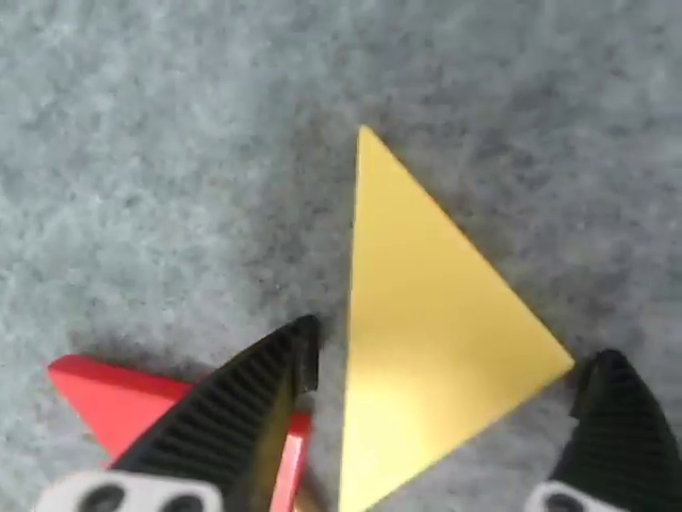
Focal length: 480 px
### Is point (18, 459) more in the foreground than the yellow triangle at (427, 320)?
No.

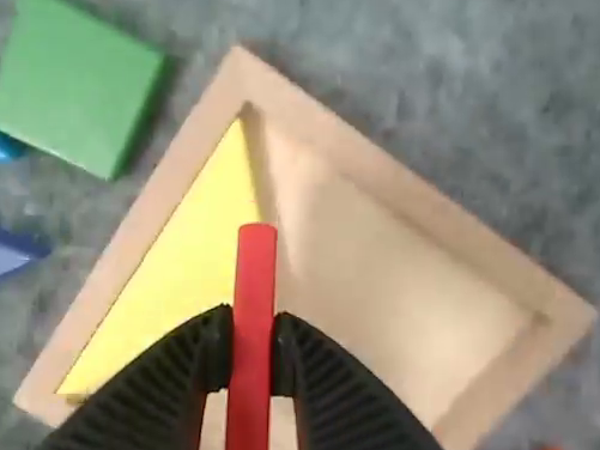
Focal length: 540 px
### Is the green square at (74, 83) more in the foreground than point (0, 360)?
Yes.

